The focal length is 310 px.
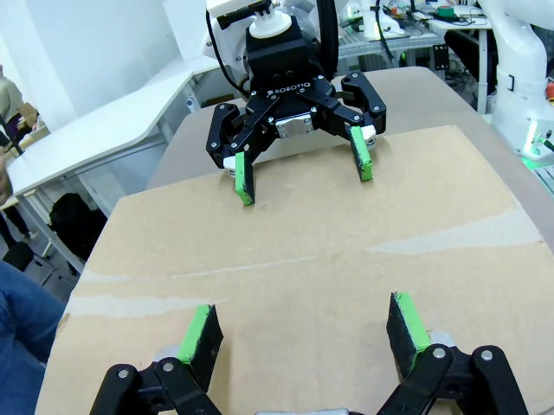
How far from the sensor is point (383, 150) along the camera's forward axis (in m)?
0.252

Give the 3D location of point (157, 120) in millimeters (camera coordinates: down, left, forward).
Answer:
(-255, 334, 807)

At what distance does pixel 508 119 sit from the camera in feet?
1.632

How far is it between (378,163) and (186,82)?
1007mm

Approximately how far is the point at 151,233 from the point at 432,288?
21.5 cm

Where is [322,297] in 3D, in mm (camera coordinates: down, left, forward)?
(46, -24, 162)

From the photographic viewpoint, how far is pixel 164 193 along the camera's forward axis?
0.965 feet

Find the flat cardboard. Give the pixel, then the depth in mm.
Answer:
(303,259), 191 mm

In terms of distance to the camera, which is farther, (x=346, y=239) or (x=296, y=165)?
(x=296, y=165)

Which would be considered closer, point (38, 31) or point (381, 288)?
point (381, 288)

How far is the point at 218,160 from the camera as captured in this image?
259 mm

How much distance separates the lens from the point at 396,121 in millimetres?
467

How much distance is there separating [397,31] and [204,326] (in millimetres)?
1665

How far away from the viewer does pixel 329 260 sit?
0.185 meters

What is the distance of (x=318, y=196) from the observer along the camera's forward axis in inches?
9.12

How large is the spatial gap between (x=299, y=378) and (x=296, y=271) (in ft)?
0.219

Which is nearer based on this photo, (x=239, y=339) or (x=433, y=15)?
(x=239, y=339)

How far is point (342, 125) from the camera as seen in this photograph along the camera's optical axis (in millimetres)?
246
